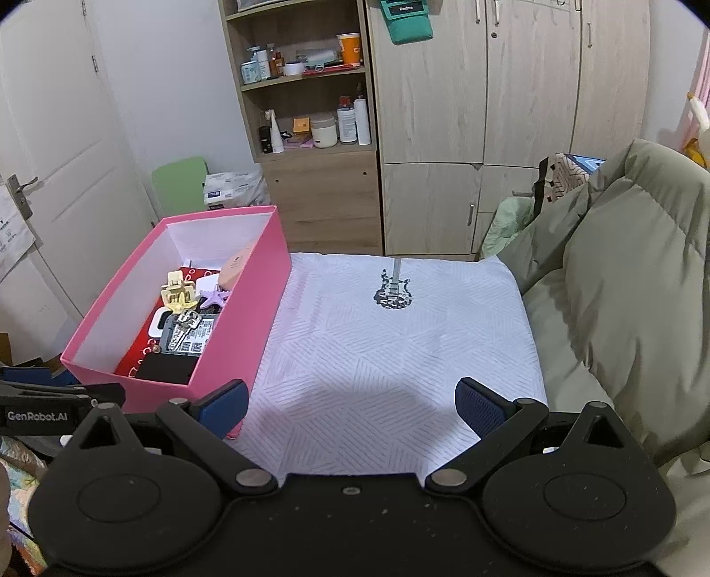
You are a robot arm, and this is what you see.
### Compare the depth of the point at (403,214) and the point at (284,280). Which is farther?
the point at (403,214)

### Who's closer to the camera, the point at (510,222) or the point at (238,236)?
the point at (238,236)

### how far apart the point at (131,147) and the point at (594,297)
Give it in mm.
1993 mm

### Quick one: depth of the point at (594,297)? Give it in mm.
297 mm

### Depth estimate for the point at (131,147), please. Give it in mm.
1345 mm

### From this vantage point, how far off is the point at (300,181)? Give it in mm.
1200 mm

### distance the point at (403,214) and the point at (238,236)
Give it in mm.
916 mm

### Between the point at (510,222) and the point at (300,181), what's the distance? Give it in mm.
802 mm

